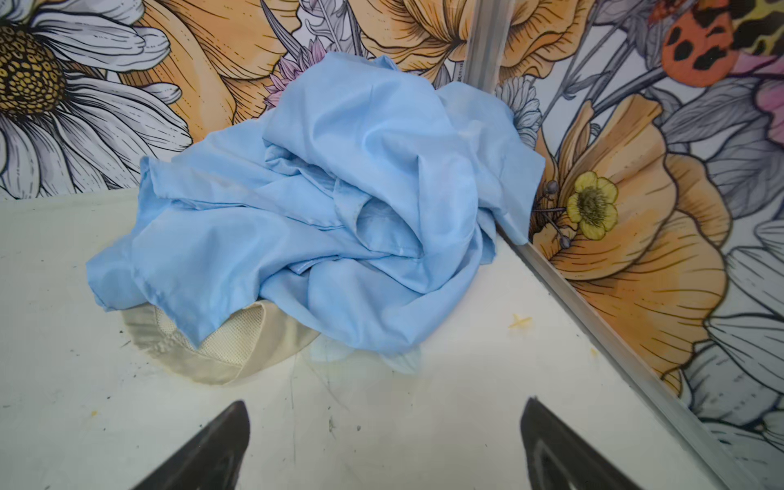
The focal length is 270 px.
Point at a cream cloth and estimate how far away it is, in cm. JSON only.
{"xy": [221, 352], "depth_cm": 20.6}
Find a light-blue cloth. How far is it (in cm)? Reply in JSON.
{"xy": [339, 203], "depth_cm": 24.3}
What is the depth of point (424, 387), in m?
0.190
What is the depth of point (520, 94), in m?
0.359
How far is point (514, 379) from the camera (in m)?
0.195
